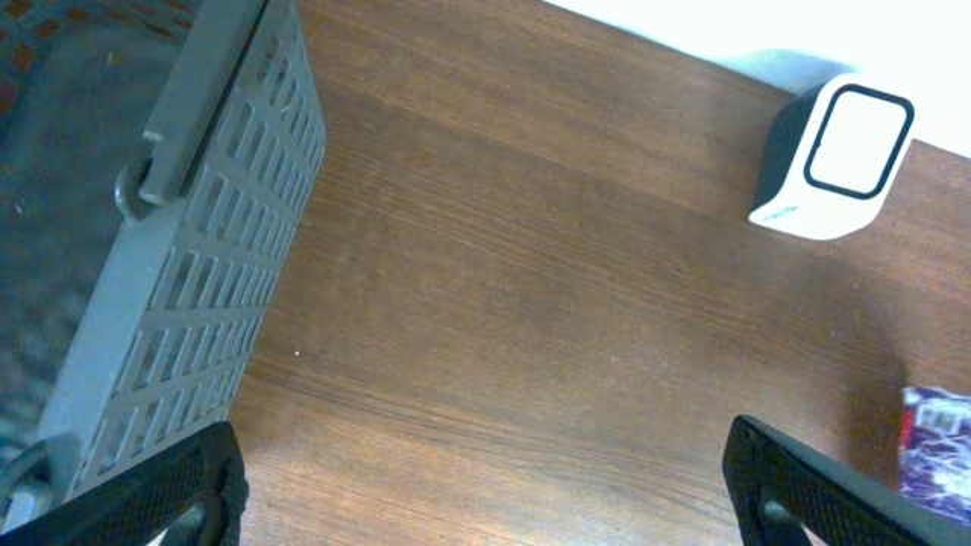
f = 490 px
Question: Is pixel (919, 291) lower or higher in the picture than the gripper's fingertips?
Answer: higher

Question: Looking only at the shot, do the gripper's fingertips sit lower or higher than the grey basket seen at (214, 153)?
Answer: lower

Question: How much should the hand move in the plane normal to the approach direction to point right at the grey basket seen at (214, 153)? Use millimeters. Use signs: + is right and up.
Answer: (-111, 29)

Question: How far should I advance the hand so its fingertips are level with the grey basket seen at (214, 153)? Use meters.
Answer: 0.129

